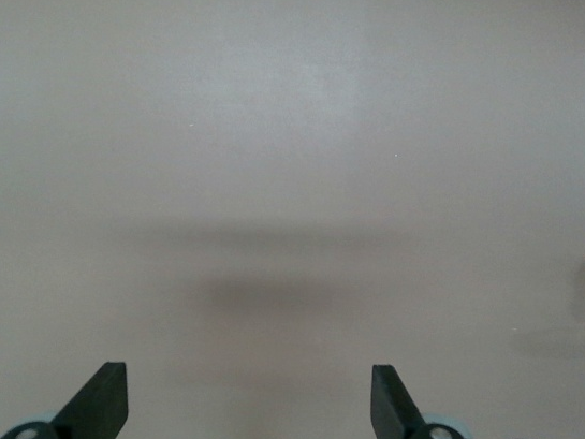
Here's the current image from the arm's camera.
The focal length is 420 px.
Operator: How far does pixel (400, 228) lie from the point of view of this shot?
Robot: About 57.6 cm.
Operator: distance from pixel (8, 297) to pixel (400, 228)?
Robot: About 56.2 cm.
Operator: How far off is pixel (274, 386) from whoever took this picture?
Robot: About 61.1 cm.
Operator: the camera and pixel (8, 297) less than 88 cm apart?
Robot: Yes.
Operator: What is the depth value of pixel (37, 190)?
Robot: About 54.9 cm.
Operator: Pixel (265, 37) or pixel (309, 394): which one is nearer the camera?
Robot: Pixel (265, 37).
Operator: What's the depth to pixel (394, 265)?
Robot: About 58.5 cm.
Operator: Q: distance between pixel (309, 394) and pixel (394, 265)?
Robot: About 22.8 cm.
